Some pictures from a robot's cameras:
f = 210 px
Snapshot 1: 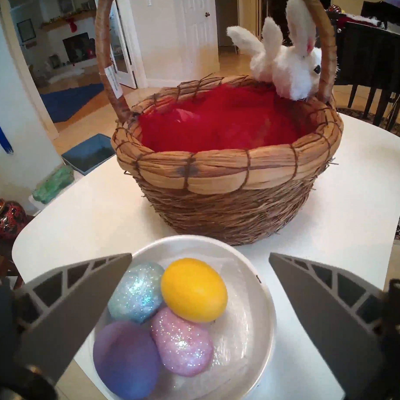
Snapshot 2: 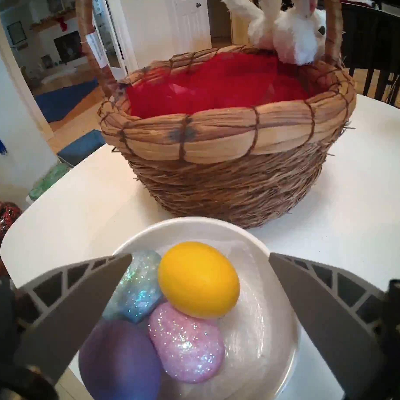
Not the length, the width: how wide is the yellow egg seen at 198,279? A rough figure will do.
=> About 5 cm.
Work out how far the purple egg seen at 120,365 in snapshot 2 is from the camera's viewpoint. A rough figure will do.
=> Approximately 9 cm.
